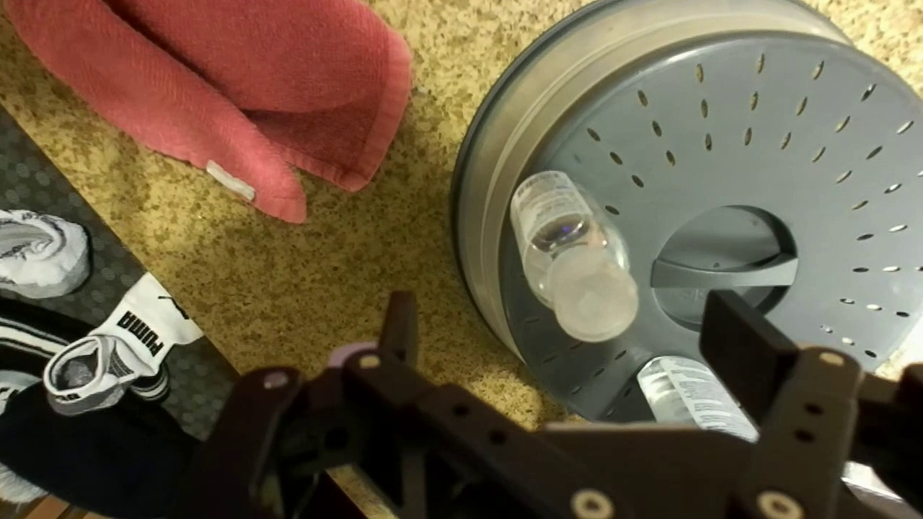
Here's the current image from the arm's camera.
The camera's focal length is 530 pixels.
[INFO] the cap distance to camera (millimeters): 150
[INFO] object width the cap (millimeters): 24
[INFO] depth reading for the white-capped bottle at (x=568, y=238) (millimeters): 168
